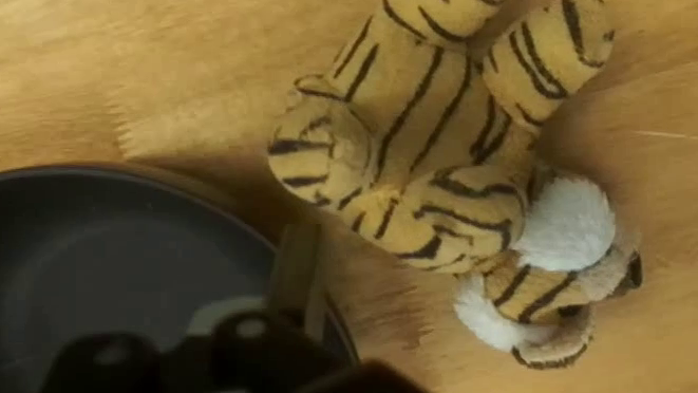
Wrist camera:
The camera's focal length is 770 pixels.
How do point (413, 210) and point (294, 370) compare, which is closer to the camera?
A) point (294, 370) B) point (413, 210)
A
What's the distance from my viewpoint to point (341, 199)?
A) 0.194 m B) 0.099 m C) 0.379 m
A
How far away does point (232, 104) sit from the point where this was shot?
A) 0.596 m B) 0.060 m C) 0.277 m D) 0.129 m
C
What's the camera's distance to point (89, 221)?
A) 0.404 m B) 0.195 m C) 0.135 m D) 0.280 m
D
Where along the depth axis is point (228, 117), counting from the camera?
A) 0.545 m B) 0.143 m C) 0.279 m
C
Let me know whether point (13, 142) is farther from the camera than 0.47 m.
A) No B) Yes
A
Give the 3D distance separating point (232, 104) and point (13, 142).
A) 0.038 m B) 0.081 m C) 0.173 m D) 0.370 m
B
